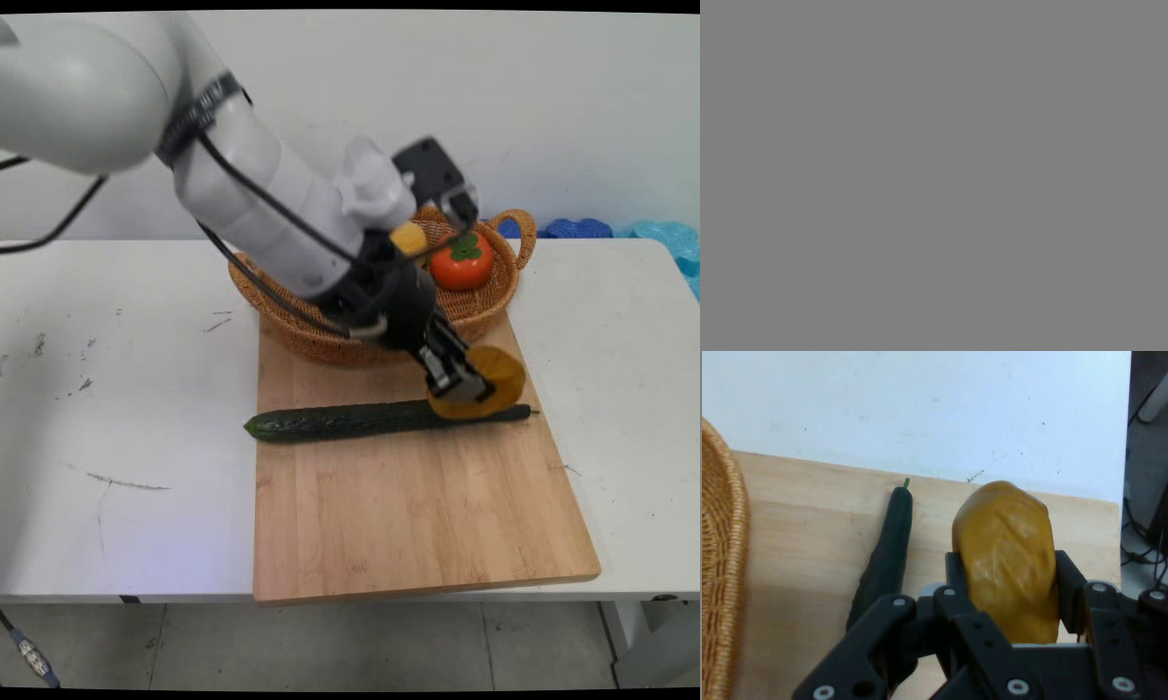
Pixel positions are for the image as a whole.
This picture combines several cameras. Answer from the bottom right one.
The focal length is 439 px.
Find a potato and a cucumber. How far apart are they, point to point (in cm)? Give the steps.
Potato: at (1008, 555), depth ~ 17.6 cm
Cucumber: at (884, 562), depth ~ 34.1 cm
Offset across the image ~ 7.1 cm
Depth offset = 34.1 - 17.6 = 16.5 cm
Total distance = sqrt(offset across the image**2 + depth offset**2) = sqrt(7.1**2 + 16.5**2) = 18.0 cm
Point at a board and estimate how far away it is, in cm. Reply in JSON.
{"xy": [797, 539], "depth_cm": 37.5}
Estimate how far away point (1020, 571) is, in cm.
17.3
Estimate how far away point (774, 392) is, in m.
0.44
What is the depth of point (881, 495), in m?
0.40
